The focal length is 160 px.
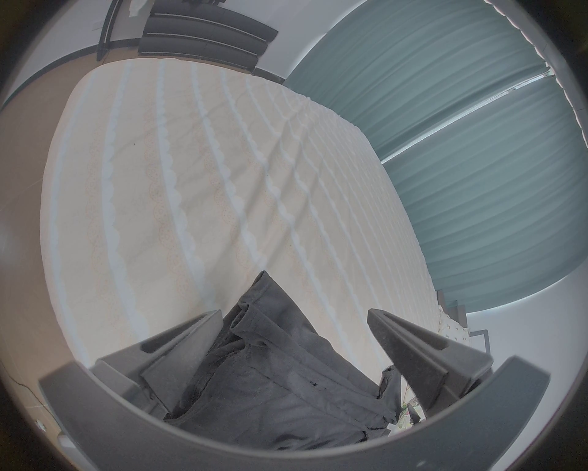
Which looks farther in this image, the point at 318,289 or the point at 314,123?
the point at 314,123

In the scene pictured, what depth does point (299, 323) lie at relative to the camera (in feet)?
0.63

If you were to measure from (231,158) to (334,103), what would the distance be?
174.0 centimetres

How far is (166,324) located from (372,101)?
1.84 m

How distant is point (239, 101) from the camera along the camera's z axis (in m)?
0.29

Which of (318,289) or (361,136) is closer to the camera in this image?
(318,289)

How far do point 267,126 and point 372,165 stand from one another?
27.78 inches

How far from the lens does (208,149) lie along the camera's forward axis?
206 millimetres

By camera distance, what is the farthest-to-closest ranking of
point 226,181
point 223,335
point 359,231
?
point 359,231 → point 226,181 → point 223,335

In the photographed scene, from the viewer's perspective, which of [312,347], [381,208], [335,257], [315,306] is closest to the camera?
[312,347]

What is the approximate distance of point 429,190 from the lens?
42.63 inches

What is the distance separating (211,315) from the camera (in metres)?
0.08

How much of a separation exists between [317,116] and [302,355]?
0.71 metres

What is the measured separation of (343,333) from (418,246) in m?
1.11

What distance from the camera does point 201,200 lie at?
180mm

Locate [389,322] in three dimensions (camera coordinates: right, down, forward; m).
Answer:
(0.050, 0.046, 0.069)

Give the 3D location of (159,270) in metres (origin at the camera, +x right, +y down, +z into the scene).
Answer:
(-0.135, 0.035, 0.129)

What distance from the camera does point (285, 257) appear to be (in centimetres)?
23.0

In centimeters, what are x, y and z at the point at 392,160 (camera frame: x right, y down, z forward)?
(88.6, -67.6, 120.8)

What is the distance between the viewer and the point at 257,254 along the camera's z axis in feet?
0.67

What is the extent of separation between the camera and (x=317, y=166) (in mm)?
376

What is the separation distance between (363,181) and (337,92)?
1.44 metres
